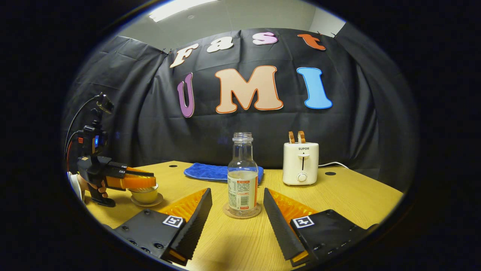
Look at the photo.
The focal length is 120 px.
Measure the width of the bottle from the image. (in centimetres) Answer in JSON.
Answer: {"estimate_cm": 5.5}
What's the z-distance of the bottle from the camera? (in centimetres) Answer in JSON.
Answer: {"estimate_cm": 20.3}
